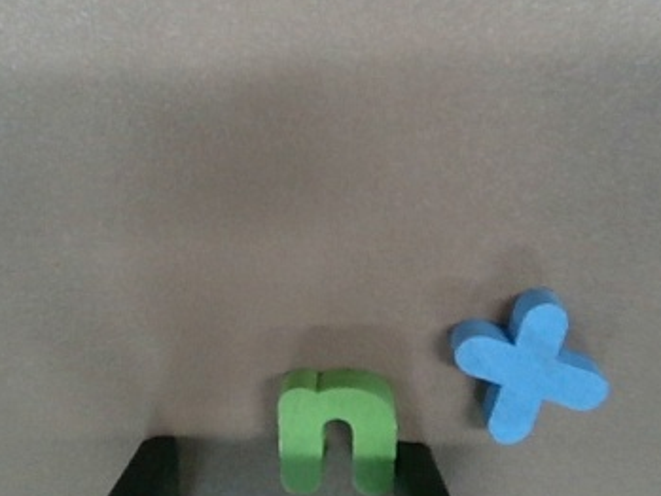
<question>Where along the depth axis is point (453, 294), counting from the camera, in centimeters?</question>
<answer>That's 14.3 cm.</answer>
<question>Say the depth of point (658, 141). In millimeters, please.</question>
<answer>Maybe 133 mm.</answer>
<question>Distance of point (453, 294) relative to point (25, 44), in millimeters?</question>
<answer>Best guess: 93 mm.</answer>
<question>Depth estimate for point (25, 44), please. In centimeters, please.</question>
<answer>Close to 13.2 cm.</answer>
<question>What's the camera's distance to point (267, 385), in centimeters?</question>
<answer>Approximately 15.0 cm.</answer>
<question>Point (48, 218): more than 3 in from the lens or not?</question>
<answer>Yes</answer>
